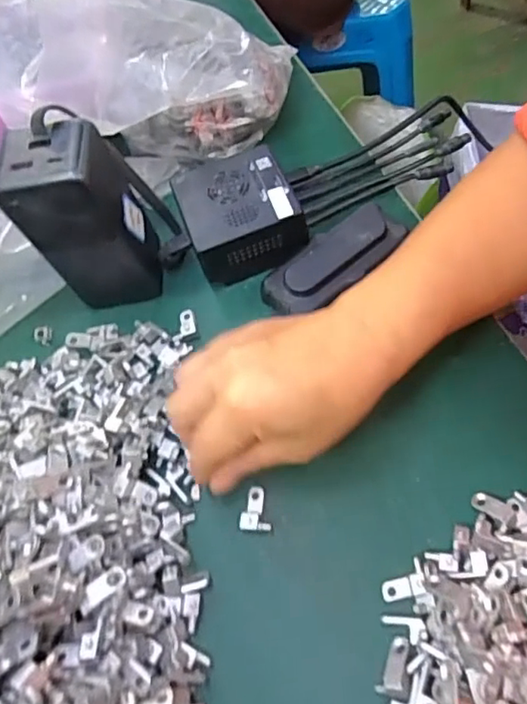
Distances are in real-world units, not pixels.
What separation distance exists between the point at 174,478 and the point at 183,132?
0.255 meters

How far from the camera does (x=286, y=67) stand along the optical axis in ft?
1.547

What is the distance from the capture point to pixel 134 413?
37.3 cm

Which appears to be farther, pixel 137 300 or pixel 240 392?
pixel 137 300

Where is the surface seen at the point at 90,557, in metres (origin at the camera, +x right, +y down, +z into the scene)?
(-0.082, 0.097, 0.311)

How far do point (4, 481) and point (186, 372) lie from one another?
105mm

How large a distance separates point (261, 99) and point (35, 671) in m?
0.366

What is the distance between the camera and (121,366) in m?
0.382

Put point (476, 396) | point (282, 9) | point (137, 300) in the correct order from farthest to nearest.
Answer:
point (282, 9)
point (137, 300)
point (476, 396)

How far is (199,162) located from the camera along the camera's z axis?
454mm

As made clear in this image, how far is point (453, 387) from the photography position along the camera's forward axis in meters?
0.355

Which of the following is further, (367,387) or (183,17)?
(183,17)

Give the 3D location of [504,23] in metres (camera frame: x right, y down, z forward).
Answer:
(0.611, -0.831, 1.290)

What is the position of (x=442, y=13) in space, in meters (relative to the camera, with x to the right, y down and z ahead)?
(0.466, -0.886, 1.344)

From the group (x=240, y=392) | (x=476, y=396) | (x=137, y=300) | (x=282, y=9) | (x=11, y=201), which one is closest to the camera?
(x=240, y=392)

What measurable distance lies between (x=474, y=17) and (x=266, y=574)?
1508 mm

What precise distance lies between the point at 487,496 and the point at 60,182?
28.9 centimetres

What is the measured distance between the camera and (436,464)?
1.116ft

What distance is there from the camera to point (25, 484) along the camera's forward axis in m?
0.319

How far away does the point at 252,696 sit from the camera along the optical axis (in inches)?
12.28

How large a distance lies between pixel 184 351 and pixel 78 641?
16.1cm

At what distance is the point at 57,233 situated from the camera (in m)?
0.350

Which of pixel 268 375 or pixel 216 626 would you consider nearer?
pixel 268 375
